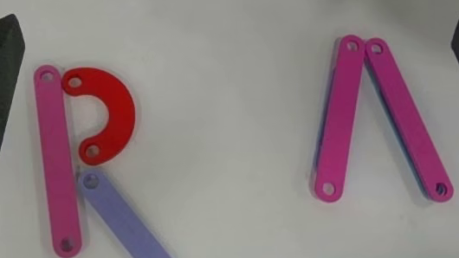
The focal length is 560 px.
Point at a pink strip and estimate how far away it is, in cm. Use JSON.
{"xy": [431, 172], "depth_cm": 40.2}
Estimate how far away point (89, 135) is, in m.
0.39
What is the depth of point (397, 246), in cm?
38.9
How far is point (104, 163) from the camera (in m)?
0.38
